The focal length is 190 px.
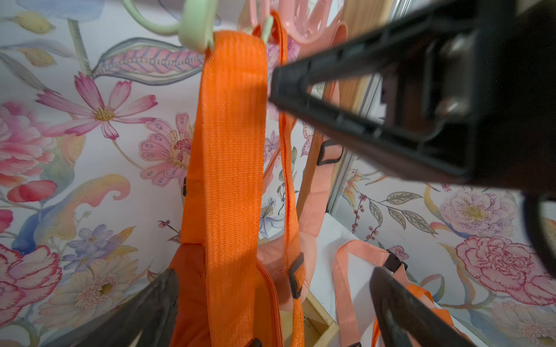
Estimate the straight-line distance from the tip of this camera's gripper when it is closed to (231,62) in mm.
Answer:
106

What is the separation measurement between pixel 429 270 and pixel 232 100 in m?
0.685

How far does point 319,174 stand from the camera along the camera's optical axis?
23.9cm

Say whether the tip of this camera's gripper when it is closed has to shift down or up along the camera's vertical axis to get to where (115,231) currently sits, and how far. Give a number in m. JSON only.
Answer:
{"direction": "down", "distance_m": 0.045}

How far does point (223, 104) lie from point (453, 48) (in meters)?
0.097

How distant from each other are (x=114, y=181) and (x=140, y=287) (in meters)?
0.236

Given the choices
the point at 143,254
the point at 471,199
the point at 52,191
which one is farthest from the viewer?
the point at 471,199

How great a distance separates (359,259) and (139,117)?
0.602 meters

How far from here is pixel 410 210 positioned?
54.5cm

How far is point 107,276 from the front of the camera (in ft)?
1.105

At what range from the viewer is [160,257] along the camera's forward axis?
39.3cm

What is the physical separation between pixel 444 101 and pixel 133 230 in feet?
1.378

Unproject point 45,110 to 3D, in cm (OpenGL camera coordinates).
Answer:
(-24.6, 5.9, -20.8)

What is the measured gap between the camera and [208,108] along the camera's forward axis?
10.2cm

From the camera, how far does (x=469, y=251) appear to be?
461mm

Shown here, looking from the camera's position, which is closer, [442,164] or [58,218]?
[442,164]

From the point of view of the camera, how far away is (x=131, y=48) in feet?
0.754

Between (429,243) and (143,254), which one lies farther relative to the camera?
(429,243)

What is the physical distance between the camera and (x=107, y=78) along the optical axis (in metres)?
0.228

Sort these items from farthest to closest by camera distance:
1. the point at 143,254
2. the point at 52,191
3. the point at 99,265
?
the point at 143,254
the point at 99,265
the point at 52,191

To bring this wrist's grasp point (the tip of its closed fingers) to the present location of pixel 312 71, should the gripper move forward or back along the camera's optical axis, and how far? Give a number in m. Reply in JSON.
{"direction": "back", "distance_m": 0.017}

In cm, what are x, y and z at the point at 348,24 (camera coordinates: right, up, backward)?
(7.6, 14.1, -20.2)

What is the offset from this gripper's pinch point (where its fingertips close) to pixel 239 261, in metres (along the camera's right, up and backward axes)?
(-0.024, -0.009, -0.039)

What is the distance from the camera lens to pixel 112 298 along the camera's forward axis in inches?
14.18

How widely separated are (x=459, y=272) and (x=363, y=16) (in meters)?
0.608

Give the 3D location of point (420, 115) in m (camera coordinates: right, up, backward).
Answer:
(0.057, 0.020, -0.076)

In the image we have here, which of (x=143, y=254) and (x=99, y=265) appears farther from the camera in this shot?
(x=143, y=254)
